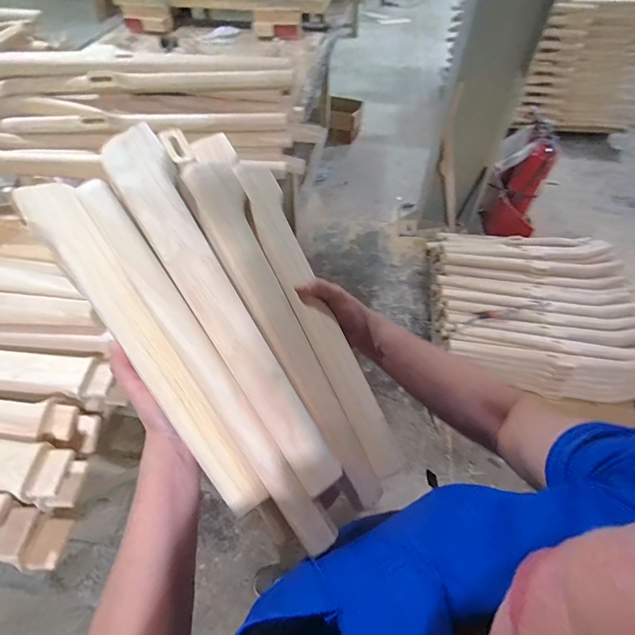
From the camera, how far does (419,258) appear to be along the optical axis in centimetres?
208.9

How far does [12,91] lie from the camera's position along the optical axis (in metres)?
0.829

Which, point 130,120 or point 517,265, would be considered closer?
point 130,120

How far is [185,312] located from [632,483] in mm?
359

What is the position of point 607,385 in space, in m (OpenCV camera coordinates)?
(1.082, 0.255, 1.406)

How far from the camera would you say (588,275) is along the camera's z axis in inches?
65.98

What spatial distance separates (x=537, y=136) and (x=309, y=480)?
2099 mm

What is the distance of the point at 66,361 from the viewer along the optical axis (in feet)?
1.642

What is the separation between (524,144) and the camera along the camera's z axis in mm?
1851

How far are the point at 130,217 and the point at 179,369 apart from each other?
0.548ft

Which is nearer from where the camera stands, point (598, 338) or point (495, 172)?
point (598, 338)

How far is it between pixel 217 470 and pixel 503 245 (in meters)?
1.773

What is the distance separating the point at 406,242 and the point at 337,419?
6.383 ft

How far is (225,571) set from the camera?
1194 mm

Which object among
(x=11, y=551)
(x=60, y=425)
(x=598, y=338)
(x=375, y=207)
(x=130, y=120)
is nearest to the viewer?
(x=11, y=551)

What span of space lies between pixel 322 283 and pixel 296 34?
2.134 m

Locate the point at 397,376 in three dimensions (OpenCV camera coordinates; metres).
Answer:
(0.099, 0.073, 0.465)

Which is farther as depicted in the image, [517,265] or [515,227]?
[515,227]

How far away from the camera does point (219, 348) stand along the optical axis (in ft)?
1.149

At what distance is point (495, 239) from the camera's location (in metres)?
1.825

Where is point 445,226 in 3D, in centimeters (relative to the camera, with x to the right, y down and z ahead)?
(75.2, -53.5, 222.6)

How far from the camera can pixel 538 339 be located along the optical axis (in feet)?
4.538

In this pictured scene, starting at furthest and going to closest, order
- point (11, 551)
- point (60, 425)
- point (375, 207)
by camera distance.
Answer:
point (375, 207)
point (60, 425)
point (11, 551)
